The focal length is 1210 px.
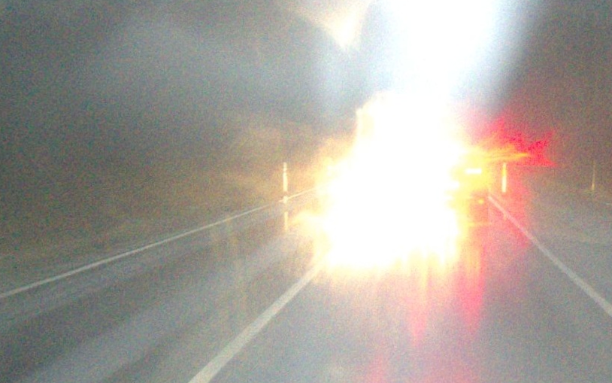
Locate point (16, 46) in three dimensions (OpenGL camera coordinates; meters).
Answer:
(-7.31, 3.54, -32.08)

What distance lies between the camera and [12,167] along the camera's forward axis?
3243cm

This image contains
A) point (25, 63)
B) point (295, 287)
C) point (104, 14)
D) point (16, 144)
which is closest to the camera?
point (295, 287)

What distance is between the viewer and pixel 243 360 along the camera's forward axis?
9551 mm

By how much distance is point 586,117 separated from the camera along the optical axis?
60692mm

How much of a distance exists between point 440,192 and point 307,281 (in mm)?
10050

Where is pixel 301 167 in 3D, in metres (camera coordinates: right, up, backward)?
(-0.16, 0.85, -46.24)

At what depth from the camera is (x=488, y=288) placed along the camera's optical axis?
937 inches

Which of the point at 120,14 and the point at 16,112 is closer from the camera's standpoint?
the point at 16,112

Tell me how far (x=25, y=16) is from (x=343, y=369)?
27.8 metres

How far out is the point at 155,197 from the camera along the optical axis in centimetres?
4572

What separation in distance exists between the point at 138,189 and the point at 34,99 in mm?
14076

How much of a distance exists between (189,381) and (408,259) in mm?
16172

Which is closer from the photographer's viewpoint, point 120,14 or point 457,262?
point 457,262

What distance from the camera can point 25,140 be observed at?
114ft

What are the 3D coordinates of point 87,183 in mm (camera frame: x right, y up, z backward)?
(-6002, 222, -34826)

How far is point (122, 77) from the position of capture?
4008 centimetres

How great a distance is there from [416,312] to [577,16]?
1572 inches

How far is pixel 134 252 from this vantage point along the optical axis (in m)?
20.0

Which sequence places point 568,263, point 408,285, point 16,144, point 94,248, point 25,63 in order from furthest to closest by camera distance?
point 16,144 → point 25,63 → point 408,285 → point 94,248 → point 568,263

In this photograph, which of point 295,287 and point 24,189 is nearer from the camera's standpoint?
point 295,287

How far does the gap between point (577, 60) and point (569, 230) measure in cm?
3830

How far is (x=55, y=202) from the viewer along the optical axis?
106 feet
